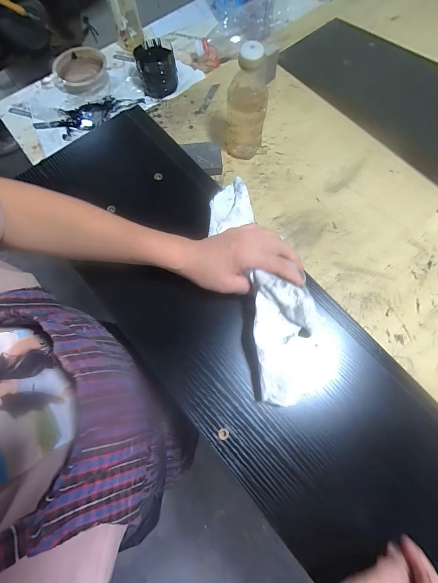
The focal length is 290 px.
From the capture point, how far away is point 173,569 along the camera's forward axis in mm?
1197

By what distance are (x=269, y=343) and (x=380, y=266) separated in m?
0.363

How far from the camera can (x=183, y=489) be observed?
1.262 meters

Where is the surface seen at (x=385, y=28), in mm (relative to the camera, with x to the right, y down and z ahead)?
(413, -652, 713)

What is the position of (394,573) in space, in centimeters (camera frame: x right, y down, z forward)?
(14.8, 23.8, 24.3)

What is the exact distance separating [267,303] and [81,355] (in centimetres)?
19.7

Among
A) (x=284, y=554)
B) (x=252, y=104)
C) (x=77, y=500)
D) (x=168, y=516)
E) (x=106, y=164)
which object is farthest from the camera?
(x=168, y=516)

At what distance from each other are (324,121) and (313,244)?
0.318 metres

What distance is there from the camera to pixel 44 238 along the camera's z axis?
12.97 inches

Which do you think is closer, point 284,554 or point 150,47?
point 150,47

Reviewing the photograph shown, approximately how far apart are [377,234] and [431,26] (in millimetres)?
605

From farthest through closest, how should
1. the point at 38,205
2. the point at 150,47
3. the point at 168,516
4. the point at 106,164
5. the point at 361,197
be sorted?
the point at 168,516
the point at 150,47
the point at 361,197
the point at 106,164
the point at 38,205

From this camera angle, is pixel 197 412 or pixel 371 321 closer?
pixel 197 412

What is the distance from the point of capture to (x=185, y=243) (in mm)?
339

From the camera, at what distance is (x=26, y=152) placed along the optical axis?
2.332 feet

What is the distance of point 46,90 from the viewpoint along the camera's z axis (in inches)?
30.46

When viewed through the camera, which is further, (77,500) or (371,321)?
(371,321)

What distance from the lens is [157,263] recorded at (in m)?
0.350

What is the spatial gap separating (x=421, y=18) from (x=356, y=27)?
168 millimetres

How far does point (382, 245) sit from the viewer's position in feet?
1.861

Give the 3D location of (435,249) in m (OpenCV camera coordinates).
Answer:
(0.424, -0.083, 0.564)

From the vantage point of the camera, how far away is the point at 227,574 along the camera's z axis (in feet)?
3.732

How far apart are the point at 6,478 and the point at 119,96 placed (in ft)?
2.682
